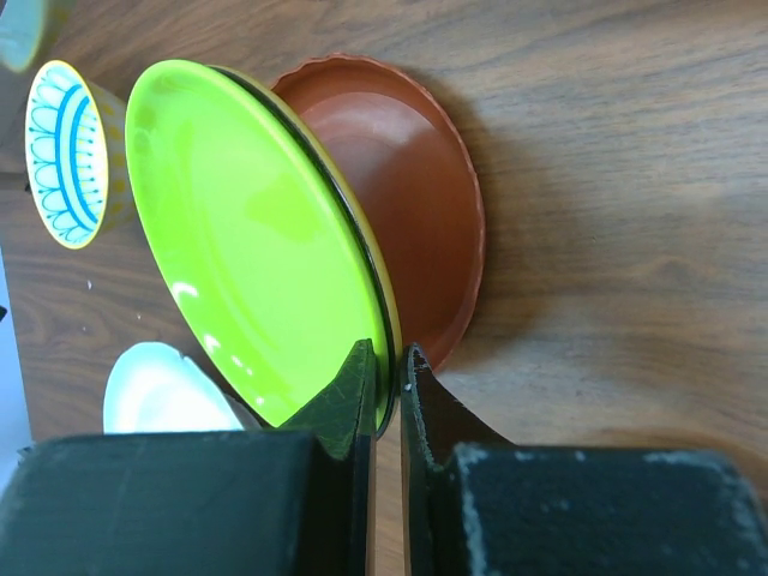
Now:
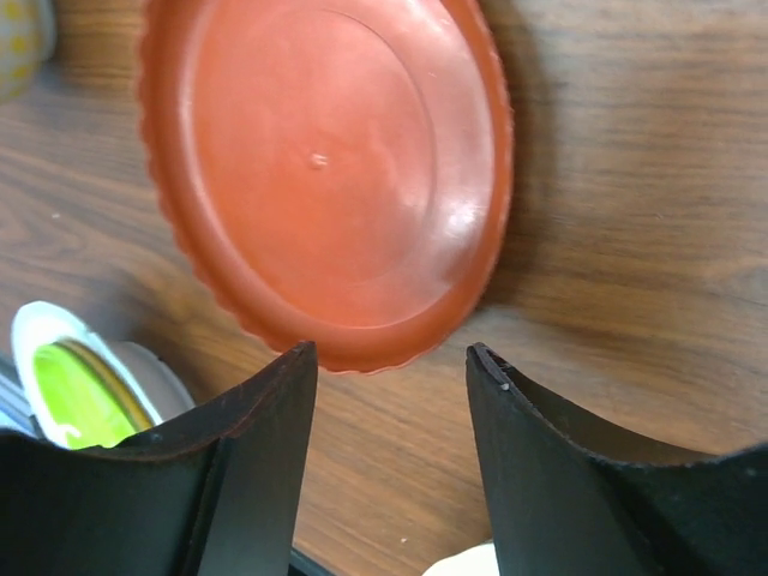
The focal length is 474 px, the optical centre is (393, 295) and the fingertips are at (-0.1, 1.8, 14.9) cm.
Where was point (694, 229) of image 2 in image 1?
[620, 243]
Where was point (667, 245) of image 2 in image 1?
[606, 258]
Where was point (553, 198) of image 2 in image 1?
[520, 237]
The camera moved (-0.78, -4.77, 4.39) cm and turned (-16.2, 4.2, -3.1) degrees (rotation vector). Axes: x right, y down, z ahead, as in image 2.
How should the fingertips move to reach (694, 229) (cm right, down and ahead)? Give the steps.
Same point in image 1: (620, 243)
Lens distortion: small
With the camera's turn undone = (620, 243) rotated by (16.2, -4.2, 3.1) degrees = (599, 116)
Disparity in y = 116 - 229 = -113 px
Pixels from centre = 116 - 295 = -179 px
Depth = (focal length × move down - pixels from centre × move ahead) / disparity = (474 × (-4.77) - (-179) × 4.39) / (-113) = (-2260.98 - (-785.81)) / (-113) = -1475.17 / (-113) = 13.1 cm
Right of the camera = (x - centre x) × depth / focal length = (694 - 393) × 13.1 / 474 = 8.3 cm
Down from the camera = (y - centre y) × depth / focal length = (229 - 295) × 13.1 / 474 = -1.8 cm
From the fingertips = (right, down, depth) - fingertips = (8.3, -1.8, 13.1) - (-0.1, 1.8, 14.9) = (8.4, -3.6, -1.8) cm
If I closed now, would that point be between the fingertips? no
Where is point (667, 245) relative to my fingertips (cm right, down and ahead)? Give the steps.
Same point in image 1: (606, 258)
Lens distortion: small
With the camera's turn undone = (606, 258) rotated by (16.2, -4.2, 3.1) degrees = (582, 131)
Disparity in y = 131 - 245 = -114 px
Pixels from centre = 131 - 295 = -164 px
Depth = (focal length × move down - pixels from centre × move ahead) / disparity = (474 × (-4.77) - (-164) × 4.39) / (-114) = (-2260.98 - (-719.96)) / (-114) = -1541.02 / (-114) = 13.5 cm
Right of the camera = (x - centre x) × depth / focal length = (667 - 393) × 13.5 / 474 = 7.8 cm
Down from the camera = (y - centre y) × depth / focal length = (245 - 295) × 13.5 / 474 = -1.4 cm
From the fingertips = (right, down, depth) - fingertips = (7.8, -1.4, 13.5) - (-0.1, 1.8, 14.9) = (7.9, -3.2, -1.4) cm
If I closed now, would that point be between the fingertips? no
